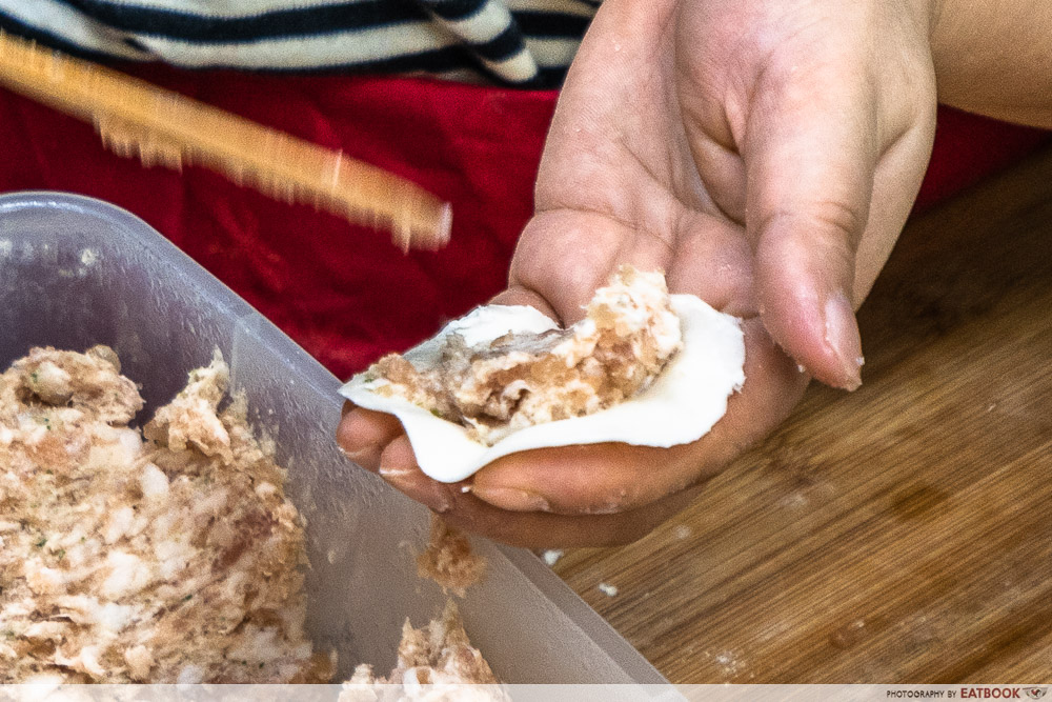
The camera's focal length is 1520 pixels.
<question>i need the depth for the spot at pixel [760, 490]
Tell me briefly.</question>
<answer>Roughly 0.441 meters.</answer>
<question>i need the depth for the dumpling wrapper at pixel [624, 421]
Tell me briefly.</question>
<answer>Roughly 0.324 meters.</answer>
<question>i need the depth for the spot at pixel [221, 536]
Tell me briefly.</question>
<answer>Roughly 0.406 meters.</answer>
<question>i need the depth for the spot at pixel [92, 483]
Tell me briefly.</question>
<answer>Roughly 0.415 meters.</answer>
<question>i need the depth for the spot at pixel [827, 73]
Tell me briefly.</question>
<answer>Roughly 0.351 meters.</answer>
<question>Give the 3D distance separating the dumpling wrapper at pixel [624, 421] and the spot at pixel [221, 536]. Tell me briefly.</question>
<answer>Somewhere around 0.136 meters.</answer>
